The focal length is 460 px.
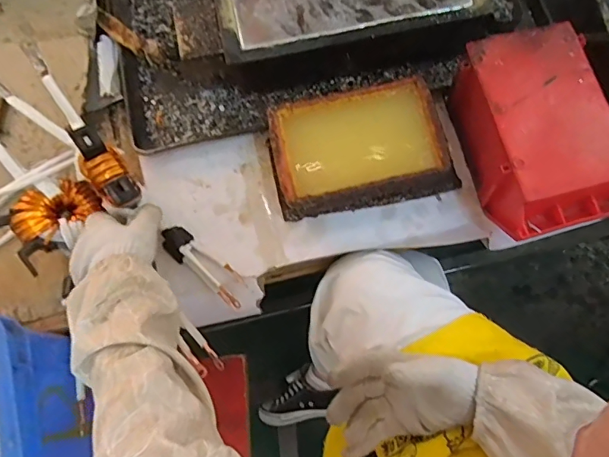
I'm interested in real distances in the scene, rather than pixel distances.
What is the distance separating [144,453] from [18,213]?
0.394m

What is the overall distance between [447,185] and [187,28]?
0.384 meters

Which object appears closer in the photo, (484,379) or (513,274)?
(484,379)

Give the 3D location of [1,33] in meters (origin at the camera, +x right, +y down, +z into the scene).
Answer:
(-0.433, -0.287, 0.762)

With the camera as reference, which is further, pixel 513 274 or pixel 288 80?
pixel 513 274

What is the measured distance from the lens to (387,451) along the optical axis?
1.603ft

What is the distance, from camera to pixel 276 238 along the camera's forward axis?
590 mm

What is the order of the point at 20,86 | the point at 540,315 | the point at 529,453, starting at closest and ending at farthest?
the point at 529,453 → the point at 20,86 → the point at 540,315

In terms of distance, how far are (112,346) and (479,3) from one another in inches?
21.94

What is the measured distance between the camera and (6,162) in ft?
2.057

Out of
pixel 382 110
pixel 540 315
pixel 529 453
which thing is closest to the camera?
pixel 529 453

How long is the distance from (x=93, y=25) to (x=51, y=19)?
0.104 metres

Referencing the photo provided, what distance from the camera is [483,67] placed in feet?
1.623

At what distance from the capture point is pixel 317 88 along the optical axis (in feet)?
2.095

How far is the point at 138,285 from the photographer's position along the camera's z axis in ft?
1.497

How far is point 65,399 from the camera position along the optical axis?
530 mm

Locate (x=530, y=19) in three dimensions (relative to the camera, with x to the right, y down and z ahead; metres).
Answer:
(0.334, -0.310, 0.631)

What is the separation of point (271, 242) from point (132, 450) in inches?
11.82

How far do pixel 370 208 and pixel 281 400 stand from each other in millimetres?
488

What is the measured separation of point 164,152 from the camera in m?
0.626

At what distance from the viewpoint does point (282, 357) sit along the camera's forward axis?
0.891 m

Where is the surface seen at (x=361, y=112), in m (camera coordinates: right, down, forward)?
(0.073, -0.145, 0.567)
